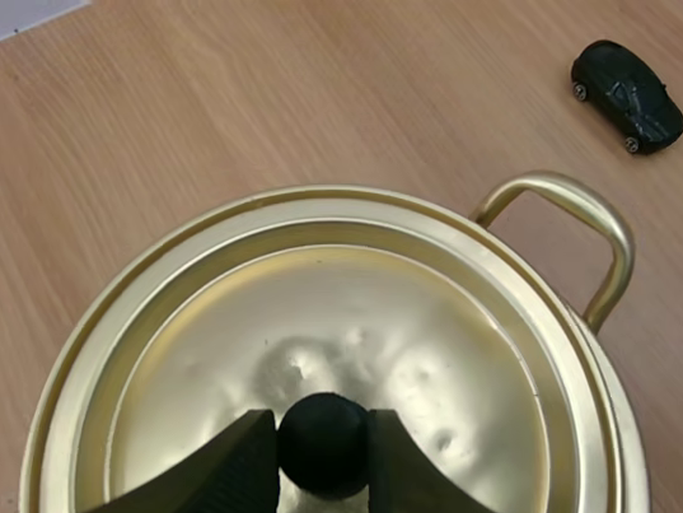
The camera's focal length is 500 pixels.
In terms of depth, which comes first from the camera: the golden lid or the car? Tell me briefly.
That would be the golden lid.

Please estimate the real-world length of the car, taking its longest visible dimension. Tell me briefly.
I'd guess 2.6 inches.

